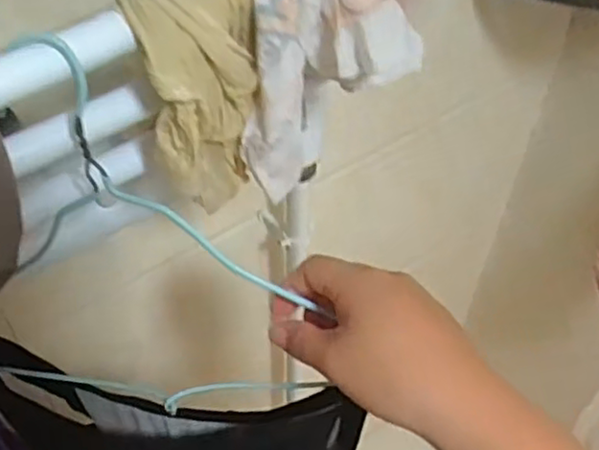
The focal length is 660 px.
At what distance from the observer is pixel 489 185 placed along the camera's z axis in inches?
44.54

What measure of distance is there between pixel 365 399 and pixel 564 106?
77.8 centimetres

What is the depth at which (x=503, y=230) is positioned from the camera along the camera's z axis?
1.197 meters

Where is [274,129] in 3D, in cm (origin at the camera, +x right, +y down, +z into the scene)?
(-1.5, -5.4, 37.3)

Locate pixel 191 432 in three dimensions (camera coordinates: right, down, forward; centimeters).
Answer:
(-9.1, 17.3, 54.7)

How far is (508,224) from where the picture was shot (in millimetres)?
1183

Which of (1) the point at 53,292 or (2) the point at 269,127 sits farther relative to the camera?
(1) the point at 53,292

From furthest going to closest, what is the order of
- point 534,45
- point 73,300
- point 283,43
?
point 534,45, point 73,300, point 283,43

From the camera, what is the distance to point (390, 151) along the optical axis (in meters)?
0.829

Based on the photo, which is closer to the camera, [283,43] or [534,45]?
[283,43]

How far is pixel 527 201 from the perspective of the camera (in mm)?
1125

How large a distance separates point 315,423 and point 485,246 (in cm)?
79.4

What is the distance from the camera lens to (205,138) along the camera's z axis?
36.5 centimetres

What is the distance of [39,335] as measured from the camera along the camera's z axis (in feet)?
2.656

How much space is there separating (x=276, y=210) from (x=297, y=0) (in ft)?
1.415

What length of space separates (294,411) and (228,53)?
0.269 meters

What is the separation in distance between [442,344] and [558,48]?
740 mm

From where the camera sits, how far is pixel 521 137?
1092mm

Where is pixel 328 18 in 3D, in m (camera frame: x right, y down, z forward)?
(0.014, -0.110, 0.361)

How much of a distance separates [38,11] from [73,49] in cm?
15.0

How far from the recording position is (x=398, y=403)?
0.321 m

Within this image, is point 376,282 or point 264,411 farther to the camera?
point 264,411

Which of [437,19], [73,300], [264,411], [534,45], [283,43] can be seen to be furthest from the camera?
[534,45]
